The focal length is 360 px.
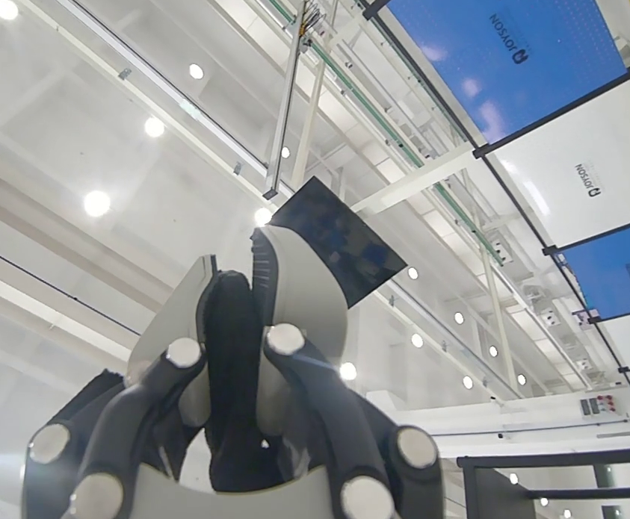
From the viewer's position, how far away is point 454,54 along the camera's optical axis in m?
2.67

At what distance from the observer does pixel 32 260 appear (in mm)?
2592

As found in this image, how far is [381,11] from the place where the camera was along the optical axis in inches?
98.10

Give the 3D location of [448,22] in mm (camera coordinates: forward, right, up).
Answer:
(2518, 869, 1568)

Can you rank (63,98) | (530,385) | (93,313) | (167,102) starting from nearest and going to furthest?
1. (93,313)
2. (63,98)
3. (167,102)
4. (530,385)

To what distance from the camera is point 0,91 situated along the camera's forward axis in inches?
102.60

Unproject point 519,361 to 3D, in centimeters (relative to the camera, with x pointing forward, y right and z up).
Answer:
(655.5, 331.7, -170.9)

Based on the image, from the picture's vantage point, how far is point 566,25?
2.49 metres

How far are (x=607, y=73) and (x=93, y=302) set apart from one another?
4.31 metres

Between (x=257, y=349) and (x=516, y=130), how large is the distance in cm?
347.9

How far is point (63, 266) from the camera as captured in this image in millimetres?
2755

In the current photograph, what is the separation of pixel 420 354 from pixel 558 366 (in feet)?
8.04

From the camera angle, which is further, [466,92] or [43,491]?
[466,92]

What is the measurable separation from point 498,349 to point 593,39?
16.887 ft

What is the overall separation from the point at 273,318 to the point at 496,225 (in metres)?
5.80

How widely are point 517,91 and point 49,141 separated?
3.83 metres

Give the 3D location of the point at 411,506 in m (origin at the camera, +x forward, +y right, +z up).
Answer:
(0.067, 0.017, -0.045)

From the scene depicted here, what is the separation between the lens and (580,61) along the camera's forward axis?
264.6 centimetres

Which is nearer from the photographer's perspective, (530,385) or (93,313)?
(93,313)

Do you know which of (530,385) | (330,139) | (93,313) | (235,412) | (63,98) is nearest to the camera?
(235,412)

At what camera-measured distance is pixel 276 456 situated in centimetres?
9.9

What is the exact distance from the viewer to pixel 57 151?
112.68 inches

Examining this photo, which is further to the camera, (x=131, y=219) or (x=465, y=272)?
(x=465, y=272)
